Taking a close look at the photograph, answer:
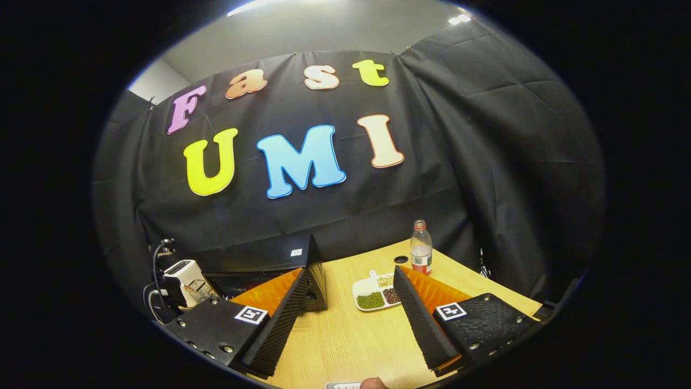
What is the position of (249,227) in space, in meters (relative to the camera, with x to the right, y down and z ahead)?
(-0.410, 0.139, 0.640)

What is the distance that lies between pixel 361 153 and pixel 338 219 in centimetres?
32.1

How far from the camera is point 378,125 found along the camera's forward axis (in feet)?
2.37

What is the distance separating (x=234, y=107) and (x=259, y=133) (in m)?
0.24

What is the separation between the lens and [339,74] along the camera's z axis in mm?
696

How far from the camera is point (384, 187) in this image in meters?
0.72

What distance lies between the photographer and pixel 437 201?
747 millimetres

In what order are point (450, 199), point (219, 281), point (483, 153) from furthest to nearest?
point (450, 199) → point (483, 153) → point (219, 281)

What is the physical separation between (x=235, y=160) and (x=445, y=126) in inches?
39.71

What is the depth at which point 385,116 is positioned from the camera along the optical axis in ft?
2.39

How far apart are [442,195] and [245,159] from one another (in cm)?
91.4

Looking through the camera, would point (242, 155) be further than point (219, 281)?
Yes

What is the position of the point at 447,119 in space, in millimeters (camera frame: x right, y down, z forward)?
(509, -450, 695)

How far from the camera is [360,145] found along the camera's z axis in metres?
0.71

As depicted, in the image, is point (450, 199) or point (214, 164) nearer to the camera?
point (214, 164)

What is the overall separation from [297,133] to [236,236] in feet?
1.87

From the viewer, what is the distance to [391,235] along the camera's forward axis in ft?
2.37

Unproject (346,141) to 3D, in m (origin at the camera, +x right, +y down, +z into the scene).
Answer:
(-0.003, -0.270, 0.701)

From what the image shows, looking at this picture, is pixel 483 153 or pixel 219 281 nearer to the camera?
pixel 219 281

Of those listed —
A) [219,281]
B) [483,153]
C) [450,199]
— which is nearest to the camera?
[219,281]

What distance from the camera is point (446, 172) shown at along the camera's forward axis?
75.7 centimetres

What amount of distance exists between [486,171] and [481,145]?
14.0 centimetres

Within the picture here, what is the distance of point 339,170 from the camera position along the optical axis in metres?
0.69
